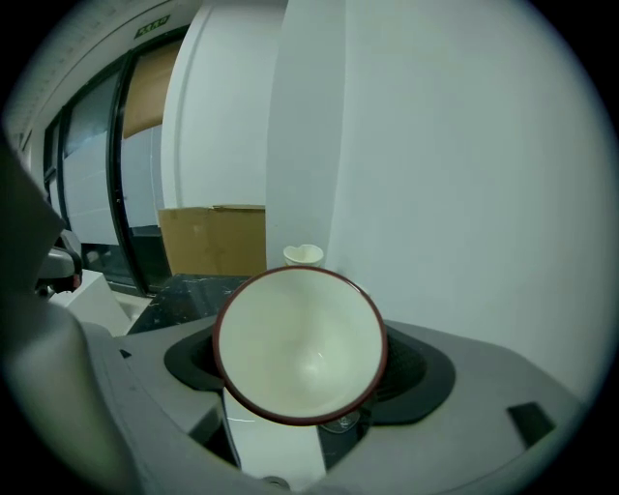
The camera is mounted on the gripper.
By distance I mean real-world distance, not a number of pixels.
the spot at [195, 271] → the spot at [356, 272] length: 88.4 centimetres
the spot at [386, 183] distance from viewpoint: 21.4 centimetres
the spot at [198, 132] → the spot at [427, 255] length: 94.1 centimetres
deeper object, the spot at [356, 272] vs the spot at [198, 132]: The spot at [198, 132]
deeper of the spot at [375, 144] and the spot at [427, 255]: The spot at [375, 144]
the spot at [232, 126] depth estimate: 52.4 centimetres
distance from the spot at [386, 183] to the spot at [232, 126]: 73.3 centimetres
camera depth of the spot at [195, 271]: 74.1 centimetres
